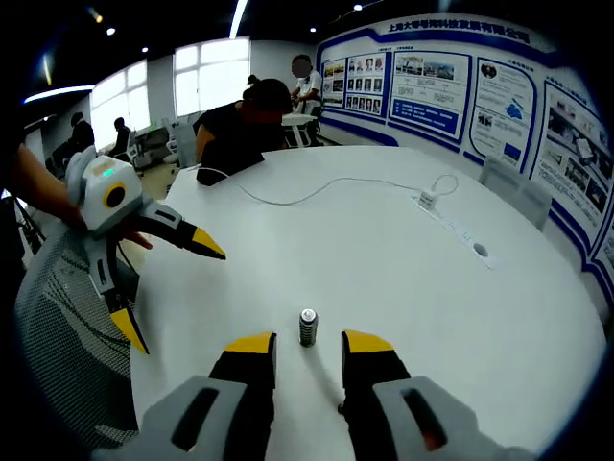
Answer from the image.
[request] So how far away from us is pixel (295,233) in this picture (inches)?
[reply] 12.8 in, roughly.
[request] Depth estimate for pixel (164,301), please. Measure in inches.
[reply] I'd estimate 8.2 in.
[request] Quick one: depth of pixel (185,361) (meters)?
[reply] Estimated at 0.153 m.
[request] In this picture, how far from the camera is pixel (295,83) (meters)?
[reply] Approximately 3.541 m.
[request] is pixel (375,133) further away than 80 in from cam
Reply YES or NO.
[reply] YES
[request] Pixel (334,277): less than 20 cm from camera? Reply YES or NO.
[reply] NO
